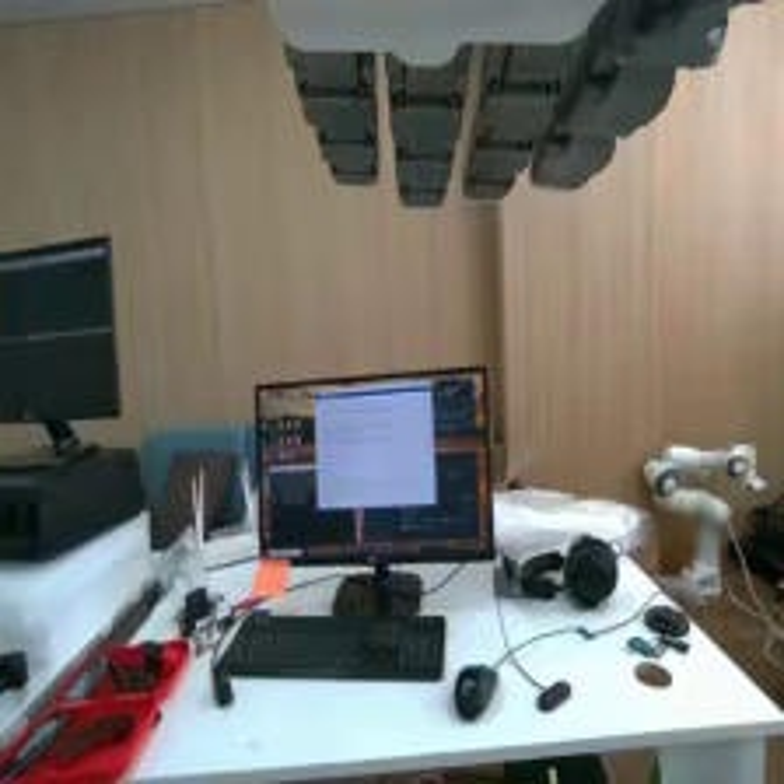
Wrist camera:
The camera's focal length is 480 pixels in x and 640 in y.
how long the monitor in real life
52.4 cm.

